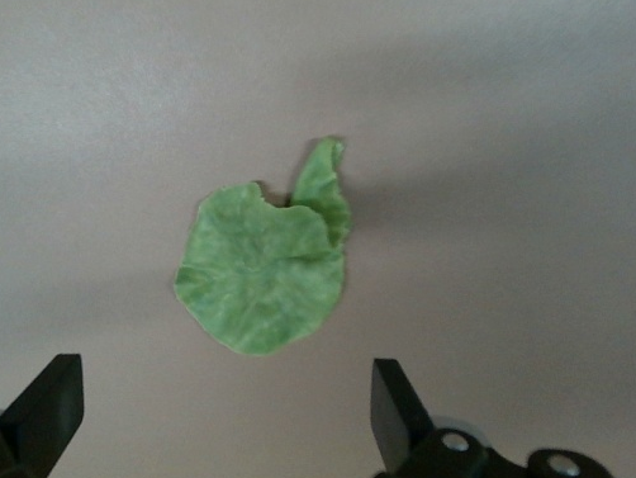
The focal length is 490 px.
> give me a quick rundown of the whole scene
A wrinkled green leaf-like piece, resembling lettuce, lies on a plain greyish-beige surface with one edge folded up. Two black gripper fingers show at the bottom left and bottom right, open and empty. Soft shadows fall across the surface.
> Tell me whether the lettuce at [262, 274] is left or right of the end effector.
For alignment with the lettuce at [262, 274], the direction of travel is right.
> From the fingertips, how far forward (along the gripper axis) is the lettuce at [262, 274] in mm?
The approach-axis offset between the TCP and the lettuce at [262, 274] is 155 millimetres.
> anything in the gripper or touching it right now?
No, nothing.
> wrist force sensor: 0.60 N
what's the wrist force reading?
The wrist force sensor reads 0.60 N.
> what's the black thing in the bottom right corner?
It's one of the gripper's fingers, with round silver fasteners on it.
